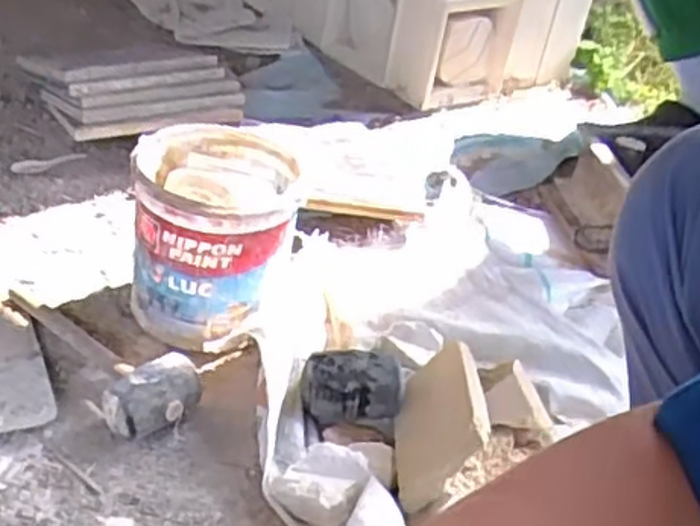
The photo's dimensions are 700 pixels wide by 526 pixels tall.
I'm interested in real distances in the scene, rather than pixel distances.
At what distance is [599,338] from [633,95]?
107.9cm

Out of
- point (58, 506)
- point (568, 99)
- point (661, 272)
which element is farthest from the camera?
point (568, 99)

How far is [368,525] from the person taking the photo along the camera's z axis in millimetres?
683

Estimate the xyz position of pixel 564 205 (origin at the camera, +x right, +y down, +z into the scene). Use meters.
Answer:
(0.336, -0.089, 1.358)

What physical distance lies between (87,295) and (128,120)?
313 millimetres

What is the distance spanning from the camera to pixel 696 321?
504mm

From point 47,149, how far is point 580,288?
30.05 inches

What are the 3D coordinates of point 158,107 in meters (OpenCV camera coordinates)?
(-0.277, -0.226, 1.231)

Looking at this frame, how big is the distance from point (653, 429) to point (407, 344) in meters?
0.620

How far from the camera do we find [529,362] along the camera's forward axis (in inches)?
38.31

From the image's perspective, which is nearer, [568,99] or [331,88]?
[331,88]

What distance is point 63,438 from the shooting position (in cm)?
80.9

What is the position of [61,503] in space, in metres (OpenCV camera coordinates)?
(-0.252, 0.211, 0.739)

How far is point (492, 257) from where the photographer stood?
1.167 meters

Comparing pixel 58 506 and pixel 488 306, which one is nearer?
pixel 58 506

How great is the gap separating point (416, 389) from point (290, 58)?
2.963ft

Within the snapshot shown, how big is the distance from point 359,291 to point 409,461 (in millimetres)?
378

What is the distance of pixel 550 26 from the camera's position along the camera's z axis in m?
1.804

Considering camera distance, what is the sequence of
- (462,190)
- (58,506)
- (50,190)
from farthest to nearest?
(462,190) → (50,190) → (58,506)

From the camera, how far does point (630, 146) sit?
1.313m

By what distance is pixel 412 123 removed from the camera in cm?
153.3

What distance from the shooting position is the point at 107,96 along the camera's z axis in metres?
1.202

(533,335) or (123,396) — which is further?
(533,335)
